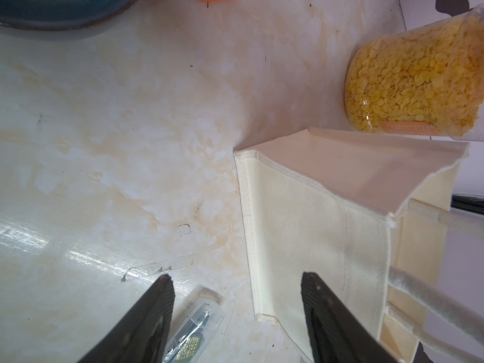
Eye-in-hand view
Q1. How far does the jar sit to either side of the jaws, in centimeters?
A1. My estimate is 22.3cm to the right.

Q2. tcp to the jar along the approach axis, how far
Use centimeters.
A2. 18.1cm more.

